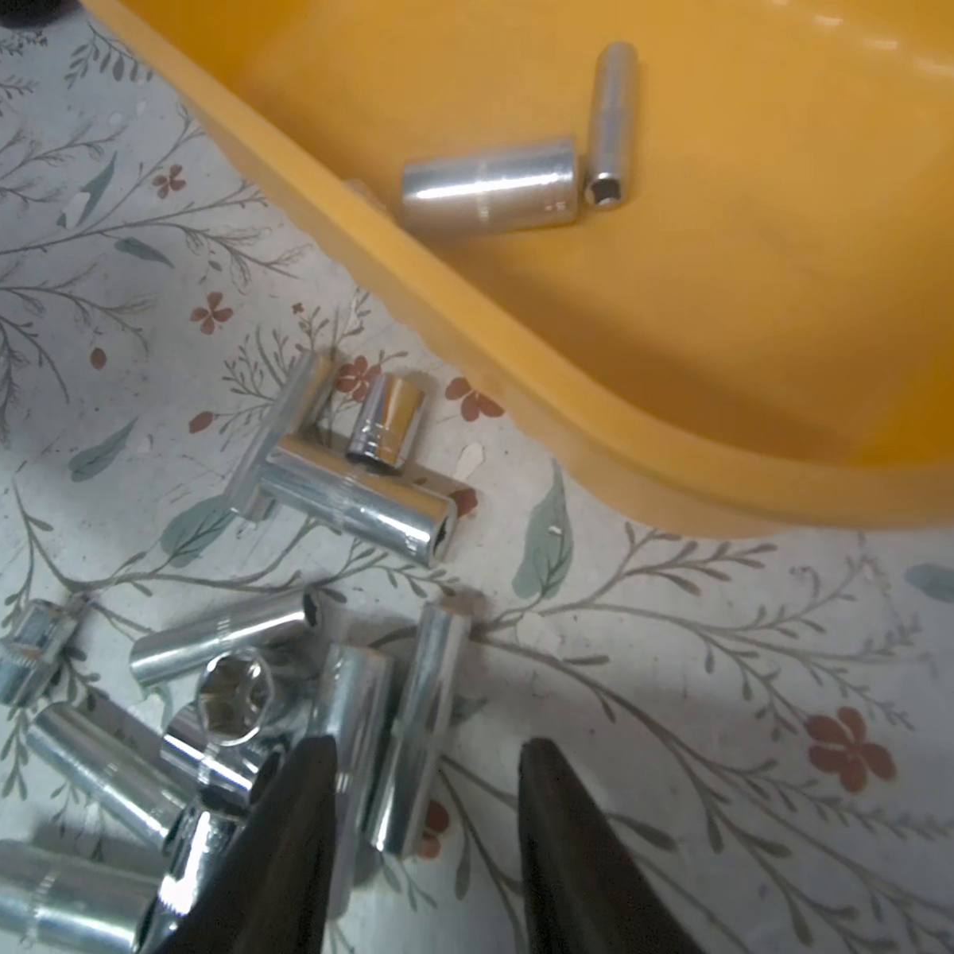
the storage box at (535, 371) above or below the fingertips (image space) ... Above.
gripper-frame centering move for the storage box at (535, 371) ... 1.4 centimeters to the right, 6.7 centimeters up.
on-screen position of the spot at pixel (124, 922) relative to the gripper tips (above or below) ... Below.
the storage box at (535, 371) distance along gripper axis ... 0.6 centimeters.
